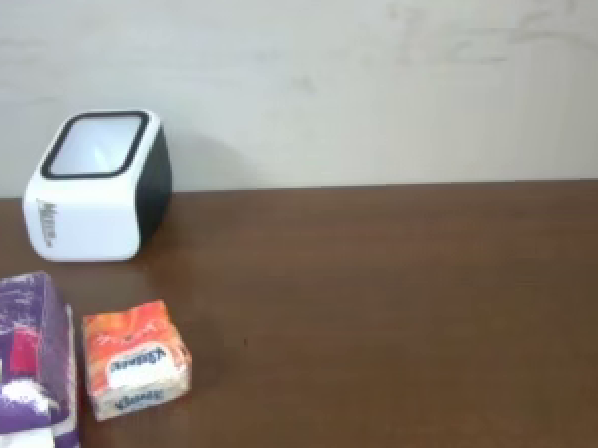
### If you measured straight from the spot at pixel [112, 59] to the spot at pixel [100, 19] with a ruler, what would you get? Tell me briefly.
About 3.5 cm.

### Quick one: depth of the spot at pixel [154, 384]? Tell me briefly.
It's roughly 36.8 cm from the lens.

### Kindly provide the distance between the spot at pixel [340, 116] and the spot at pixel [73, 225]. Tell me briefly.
roughly 24.8 cm

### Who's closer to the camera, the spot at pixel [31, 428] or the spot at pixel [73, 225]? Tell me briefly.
It looks like the spot at pixel [31, 428] is nearer.

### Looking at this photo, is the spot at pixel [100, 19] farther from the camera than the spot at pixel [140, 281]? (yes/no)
Yes.

